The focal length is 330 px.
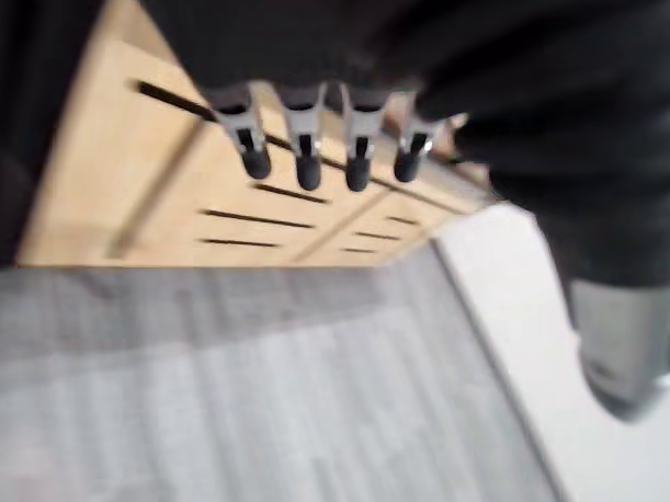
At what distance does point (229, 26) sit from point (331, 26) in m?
0.01

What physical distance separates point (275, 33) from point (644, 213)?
74 millimetres

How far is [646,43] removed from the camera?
0.126 feet

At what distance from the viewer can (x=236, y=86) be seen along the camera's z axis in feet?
0.22

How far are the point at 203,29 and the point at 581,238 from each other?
95 mm

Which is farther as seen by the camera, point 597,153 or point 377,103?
point 377,103

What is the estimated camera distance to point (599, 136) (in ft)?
0.16

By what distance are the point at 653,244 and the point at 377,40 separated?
83mm

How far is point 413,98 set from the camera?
64 millimetres

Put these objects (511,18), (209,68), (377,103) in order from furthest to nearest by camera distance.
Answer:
(377,103) → (209,68) → (511,18)

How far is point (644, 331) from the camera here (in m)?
0.11

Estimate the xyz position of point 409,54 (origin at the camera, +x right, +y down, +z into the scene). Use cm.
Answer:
(1.0, -2.7, 4.6)

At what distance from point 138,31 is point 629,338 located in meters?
0.24

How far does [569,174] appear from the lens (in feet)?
0.19

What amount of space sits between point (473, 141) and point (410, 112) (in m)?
0.03

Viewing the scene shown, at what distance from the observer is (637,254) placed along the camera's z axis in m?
0.08

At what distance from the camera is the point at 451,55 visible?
4.4 centimetres

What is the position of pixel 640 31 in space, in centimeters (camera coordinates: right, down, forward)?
(3.5, -2.5, 3.7)

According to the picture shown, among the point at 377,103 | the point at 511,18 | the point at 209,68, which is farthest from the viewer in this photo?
the point at 377,103

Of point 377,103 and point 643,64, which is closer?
point 643,64

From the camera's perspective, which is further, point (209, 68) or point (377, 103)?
point (377, 103)

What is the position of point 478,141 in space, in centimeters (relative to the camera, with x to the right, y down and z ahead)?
(2.7, -2.1, 6.2)

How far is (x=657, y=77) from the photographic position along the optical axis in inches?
1.64
